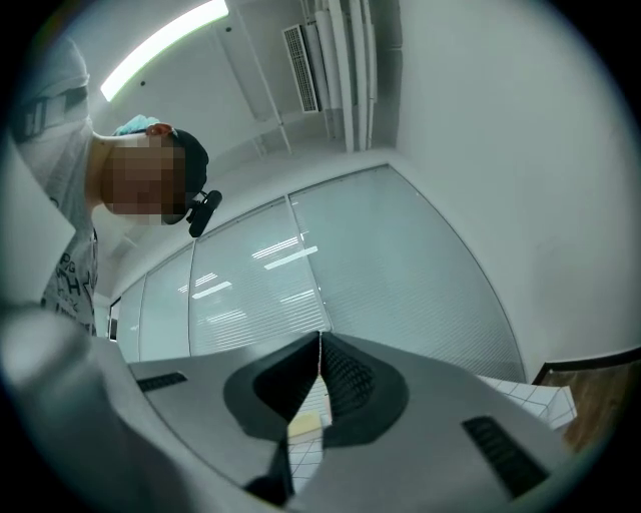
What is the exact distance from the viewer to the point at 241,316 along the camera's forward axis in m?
0.890

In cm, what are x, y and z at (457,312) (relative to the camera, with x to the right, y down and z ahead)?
(79.3, 32.4, 68.5)

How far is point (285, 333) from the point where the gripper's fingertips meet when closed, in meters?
0.827

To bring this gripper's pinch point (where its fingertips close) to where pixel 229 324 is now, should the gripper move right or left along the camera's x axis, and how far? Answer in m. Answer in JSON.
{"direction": "left", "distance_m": 0.611}

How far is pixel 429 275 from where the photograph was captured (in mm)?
816

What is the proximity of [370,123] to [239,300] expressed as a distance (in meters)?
2.023

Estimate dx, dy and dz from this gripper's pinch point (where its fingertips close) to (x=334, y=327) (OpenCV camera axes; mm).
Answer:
(73, 333, 682)

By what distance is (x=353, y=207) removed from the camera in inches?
44.90

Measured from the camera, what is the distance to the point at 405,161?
1.310 metres

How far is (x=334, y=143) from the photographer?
1.657 m

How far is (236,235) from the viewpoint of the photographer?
4.012ft

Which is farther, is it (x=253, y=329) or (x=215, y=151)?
(x=215, y=151)

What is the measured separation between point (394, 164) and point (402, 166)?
8.3cm

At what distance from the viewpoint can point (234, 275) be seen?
41.03 inches

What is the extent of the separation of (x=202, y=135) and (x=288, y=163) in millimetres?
1151

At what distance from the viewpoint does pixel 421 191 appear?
109.8 centimetres

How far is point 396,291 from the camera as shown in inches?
32.15

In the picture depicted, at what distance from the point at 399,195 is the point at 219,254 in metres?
1.595

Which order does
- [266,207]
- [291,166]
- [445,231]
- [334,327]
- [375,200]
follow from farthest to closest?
[291,166] → [266,207] → [375,200] → [445,231] → [334,327]

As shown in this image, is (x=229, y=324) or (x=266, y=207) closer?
(x=229, y=324)

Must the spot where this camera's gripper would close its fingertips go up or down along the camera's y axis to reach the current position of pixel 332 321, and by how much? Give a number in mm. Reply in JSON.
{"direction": "down", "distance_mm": 305}

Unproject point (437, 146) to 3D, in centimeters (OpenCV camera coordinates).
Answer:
(93.3, -89.5, 88.7)

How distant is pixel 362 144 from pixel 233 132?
152.7 cm

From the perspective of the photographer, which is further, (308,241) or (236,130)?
(236,130)

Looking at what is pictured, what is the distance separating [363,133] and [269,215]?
132.3 cm

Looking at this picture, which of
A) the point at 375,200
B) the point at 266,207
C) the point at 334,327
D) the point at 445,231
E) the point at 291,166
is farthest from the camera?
the point at 291,166

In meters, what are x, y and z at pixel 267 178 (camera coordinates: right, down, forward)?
(-0.598, -0.864, 1.511)
